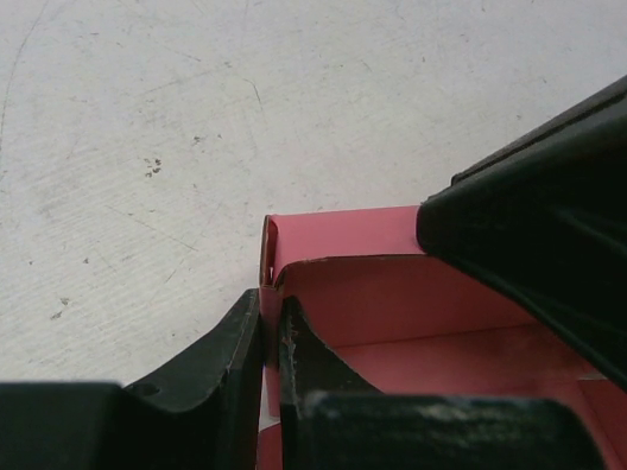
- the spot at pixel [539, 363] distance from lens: 18.6 centimeters
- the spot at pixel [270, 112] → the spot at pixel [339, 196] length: 6.3 centimeters
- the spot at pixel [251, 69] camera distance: 26.4 centimeters
